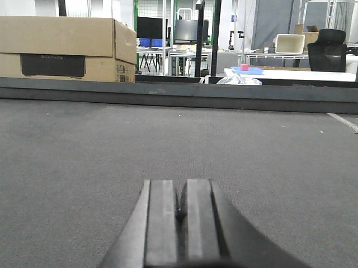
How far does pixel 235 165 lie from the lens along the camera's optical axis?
0.54m

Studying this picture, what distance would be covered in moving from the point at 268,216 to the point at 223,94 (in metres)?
0.60

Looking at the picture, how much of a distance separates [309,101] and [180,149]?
55.5 cm

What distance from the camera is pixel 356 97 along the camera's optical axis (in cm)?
91.0

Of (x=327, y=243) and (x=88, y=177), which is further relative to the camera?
(x=88, y=177)

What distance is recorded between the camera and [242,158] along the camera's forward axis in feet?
1.87

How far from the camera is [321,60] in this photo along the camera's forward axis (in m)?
2.71

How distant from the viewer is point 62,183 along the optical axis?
0.47 m

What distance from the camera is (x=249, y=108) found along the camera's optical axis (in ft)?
3.11

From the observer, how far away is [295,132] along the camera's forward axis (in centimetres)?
73.6

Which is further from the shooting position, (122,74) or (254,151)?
(122,74)

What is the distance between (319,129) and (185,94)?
0.42 m

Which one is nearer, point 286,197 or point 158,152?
point 286,197

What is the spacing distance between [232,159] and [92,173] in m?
0.27

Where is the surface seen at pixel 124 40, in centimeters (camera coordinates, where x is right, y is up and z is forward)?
(-20.2, 32.0, 104.0)

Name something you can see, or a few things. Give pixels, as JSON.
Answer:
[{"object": "white tabletop", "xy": [291, 75]}, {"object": "blue tray", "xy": [254, 70]}]

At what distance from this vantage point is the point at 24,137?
26.08 inches

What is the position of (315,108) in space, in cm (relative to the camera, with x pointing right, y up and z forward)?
(46.2, 5.6, 93.8)
